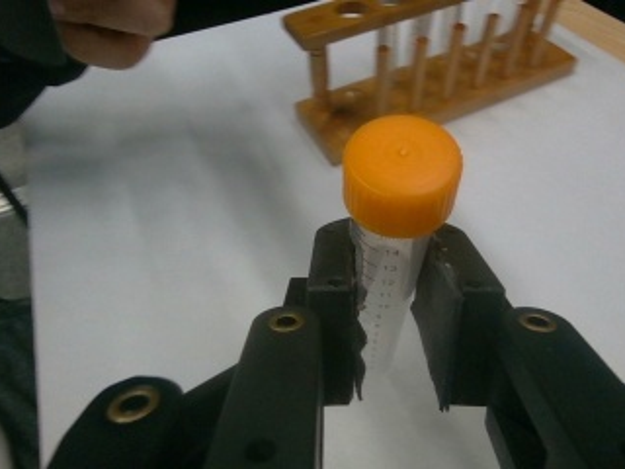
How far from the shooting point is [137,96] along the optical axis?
15.23 inches

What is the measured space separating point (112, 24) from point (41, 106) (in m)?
0.26

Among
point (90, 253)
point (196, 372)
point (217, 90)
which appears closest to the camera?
point (196, 372)

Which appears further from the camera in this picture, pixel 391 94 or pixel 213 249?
pixel 391 94

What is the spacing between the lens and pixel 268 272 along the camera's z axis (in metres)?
0.26

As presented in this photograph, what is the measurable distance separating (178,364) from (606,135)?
339mm

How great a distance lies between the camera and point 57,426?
0.22 m

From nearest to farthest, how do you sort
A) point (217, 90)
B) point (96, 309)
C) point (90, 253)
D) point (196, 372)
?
point (196, 372), point (96, 309), point (90, 253), point (217, 90)

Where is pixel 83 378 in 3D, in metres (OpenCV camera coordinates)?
(-0.120, 0.076, 0.233)

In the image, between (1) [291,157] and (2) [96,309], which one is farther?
(1) [291,157]

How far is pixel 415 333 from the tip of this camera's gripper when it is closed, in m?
0.13

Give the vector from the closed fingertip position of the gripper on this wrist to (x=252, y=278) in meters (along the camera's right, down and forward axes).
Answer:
(-0.053, 0.020, 0.149)

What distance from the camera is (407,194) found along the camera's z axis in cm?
5.5

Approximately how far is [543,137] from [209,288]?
0.874 feet

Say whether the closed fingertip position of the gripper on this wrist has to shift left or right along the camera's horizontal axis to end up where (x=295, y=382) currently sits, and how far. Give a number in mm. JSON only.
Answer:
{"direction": "left", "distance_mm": 20}

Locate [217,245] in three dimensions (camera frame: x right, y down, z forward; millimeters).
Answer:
(-60, 7, 278)

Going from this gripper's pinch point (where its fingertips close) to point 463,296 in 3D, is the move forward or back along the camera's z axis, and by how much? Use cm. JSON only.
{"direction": "back", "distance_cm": 4.0}

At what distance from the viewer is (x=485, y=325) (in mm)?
73

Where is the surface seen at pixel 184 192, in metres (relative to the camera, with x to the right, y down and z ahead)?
(-0.090, -0.030, 0.309)

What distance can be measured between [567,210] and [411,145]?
0.26 metres

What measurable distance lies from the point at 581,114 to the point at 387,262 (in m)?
0.33

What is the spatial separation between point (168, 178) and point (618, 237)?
12.12 inches

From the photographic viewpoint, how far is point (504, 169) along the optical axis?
0.30 meters

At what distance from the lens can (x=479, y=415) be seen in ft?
0.66

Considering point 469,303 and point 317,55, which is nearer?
point 469,303

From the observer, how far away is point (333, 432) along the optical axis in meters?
0.20

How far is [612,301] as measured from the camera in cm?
22.7
